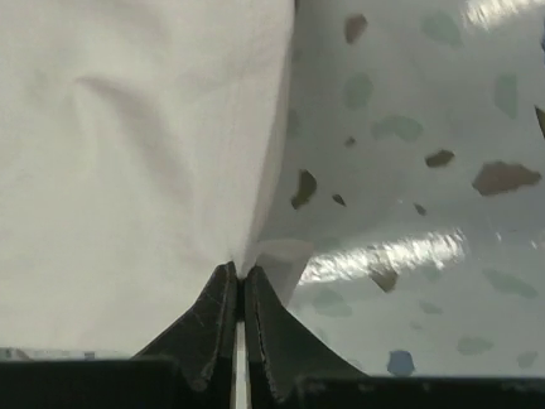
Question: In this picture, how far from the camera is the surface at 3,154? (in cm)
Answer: approximately 26.5 cm

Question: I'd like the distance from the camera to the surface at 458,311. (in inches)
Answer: approximately 7.8 in

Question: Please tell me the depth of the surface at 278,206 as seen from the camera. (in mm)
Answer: approximately 232 mm

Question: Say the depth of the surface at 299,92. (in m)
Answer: approximately 0.209 m

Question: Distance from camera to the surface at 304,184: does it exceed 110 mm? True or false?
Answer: true

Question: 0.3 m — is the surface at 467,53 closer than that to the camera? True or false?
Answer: true

